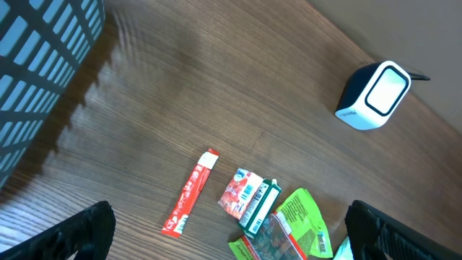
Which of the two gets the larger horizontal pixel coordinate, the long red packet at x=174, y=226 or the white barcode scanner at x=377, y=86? the white barcode scanner
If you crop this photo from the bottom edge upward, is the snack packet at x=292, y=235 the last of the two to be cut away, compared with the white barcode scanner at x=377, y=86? no
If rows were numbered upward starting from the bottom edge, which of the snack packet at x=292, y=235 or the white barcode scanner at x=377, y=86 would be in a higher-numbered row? the white barcode scanner
